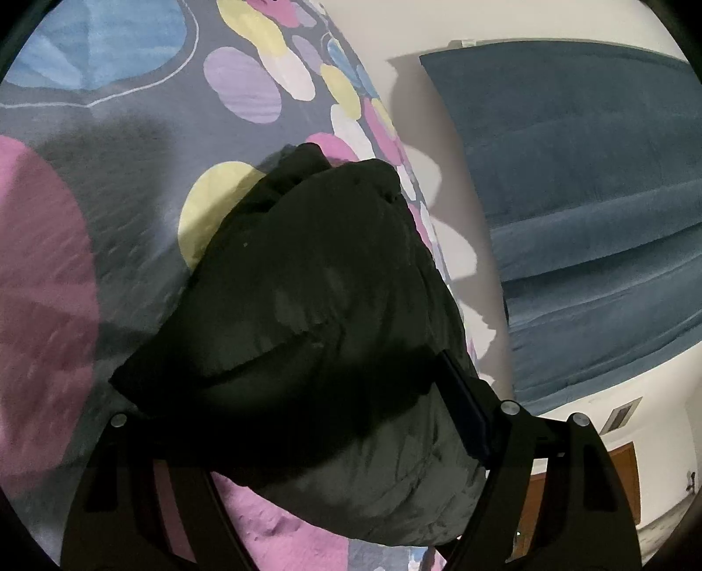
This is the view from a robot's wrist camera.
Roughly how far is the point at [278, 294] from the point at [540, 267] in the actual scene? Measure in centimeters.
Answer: They're about 81.0cm apart.
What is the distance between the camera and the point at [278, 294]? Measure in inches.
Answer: Approximately 4.0in.
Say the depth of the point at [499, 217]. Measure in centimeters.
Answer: Maybe 58.4cm.
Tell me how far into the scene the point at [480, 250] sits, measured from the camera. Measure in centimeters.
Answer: Approximately 75.2cm.
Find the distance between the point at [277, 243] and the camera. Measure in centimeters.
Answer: About 11.1cm.
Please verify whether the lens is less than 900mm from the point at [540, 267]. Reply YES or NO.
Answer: YES
